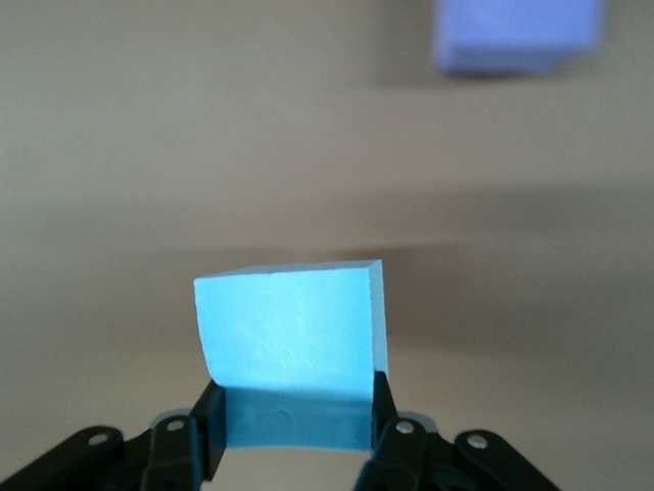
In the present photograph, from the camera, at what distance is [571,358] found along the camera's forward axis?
0.874ft

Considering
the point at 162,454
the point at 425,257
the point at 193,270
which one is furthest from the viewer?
the point at 193,270

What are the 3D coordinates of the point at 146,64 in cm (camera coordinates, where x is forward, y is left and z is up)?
(25.7, 12.0, 11.9)

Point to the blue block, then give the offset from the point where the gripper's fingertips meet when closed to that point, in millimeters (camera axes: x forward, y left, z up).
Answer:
(291, 347), offset (-30, 2, 26)

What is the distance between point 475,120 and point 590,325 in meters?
0.155

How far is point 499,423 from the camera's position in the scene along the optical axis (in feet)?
0.935

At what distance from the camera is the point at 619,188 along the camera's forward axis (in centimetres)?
23.8

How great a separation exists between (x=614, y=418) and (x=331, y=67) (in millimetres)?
305

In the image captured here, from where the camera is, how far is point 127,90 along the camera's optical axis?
26.2cm

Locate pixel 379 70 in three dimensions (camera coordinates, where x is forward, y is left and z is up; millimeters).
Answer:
(239, -30, 108)

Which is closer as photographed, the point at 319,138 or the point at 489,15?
the point at 489,15

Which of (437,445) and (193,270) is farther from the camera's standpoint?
(193,270)

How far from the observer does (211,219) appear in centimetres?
27.6

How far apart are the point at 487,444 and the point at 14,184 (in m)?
0.345

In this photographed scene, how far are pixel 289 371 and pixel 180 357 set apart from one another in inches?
8.04

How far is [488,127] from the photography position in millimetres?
239

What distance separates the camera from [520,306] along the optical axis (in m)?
0.263

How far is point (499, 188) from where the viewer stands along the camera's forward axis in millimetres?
247

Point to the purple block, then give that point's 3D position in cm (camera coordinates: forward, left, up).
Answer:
[517, 36], at (17.3, -8.3, 9.3)
